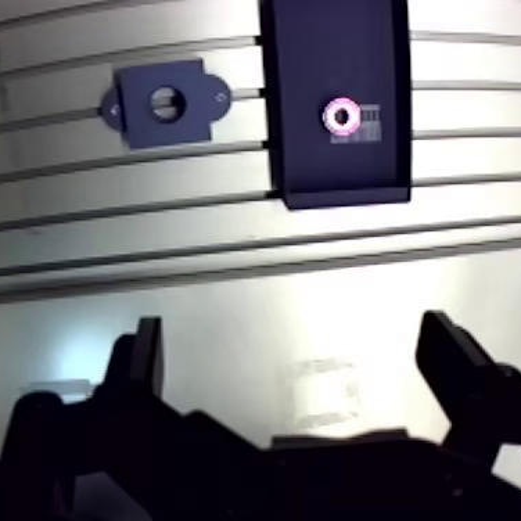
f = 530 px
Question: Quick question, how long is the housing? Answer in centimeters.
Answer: 12.3

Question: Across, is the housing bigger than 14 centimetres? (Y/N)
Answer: N

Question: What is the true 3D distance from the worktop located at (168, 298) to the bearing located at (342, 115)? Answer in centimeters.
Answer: 25.0

